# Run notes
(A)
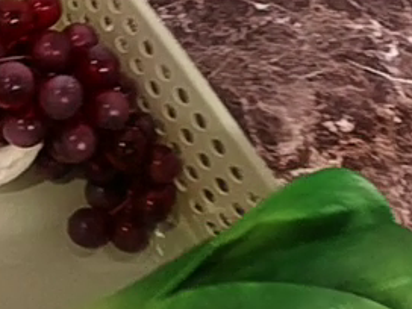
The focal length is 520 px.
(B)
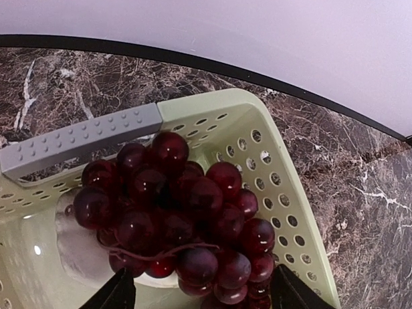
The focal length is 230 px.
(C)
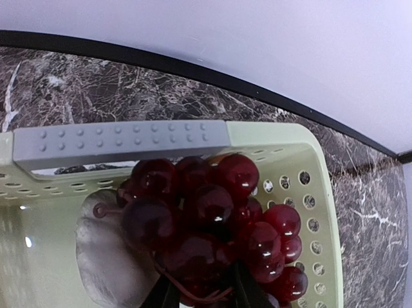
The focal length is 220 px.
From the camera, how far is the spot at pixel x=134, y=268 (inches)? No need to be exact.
3 in
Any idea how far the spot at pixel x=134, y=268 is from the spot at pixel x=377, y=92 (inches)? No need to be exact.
14 in
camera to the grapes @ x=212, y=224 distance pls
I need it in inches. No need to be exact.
3 in
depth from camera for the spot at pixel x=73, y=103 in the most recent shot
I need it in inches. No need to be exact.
6 in
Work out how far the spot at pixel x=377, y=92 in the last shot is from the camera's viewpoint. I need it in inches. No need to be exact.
9 in
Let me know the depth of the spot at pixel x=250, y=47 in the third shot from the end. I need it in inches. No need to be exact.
15 in
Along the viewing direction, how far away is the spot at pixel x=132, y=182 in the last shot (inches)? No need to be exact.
4 in
